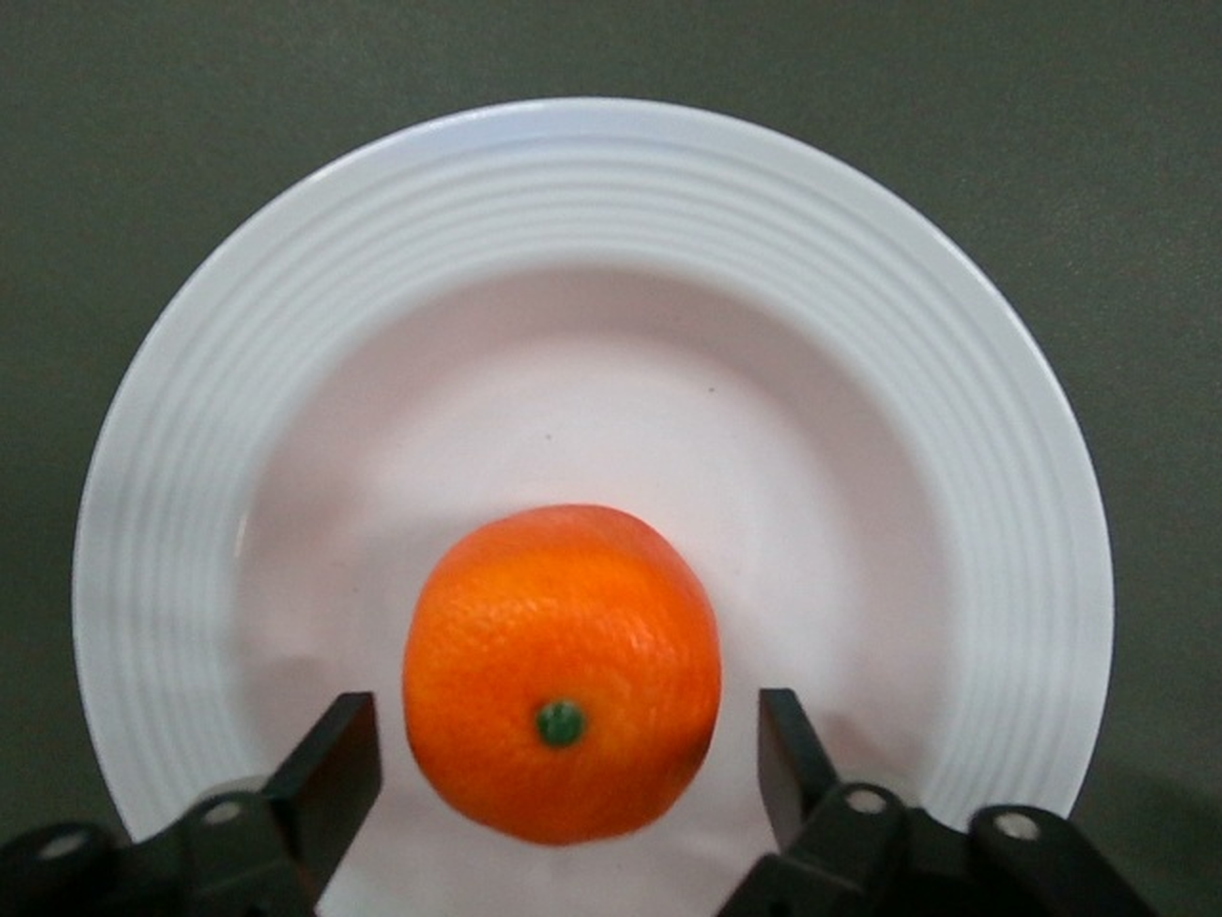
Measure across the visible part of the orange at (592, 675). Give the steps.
Real span ≈ 6.0 cm
Opposite edges: (403, 675), (720, 675)
Apparent span = 720 − 403 = 317 px
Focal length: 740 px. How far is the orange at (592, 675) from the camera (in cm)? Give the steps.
Depth = focal length × real span ÷ apparent span = 740 × 6.0 ÷ 317 = 14.0 cm
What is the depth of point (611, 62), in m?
0.18
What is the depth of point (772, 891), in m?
0.08
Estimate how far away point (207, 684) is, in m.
0.17
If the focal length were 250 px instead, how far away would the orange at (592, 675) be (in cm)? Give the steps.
Depth = focal length × real span ÷ apparent span = 250 × 6.0 ÷ 317 = 4.7 cm
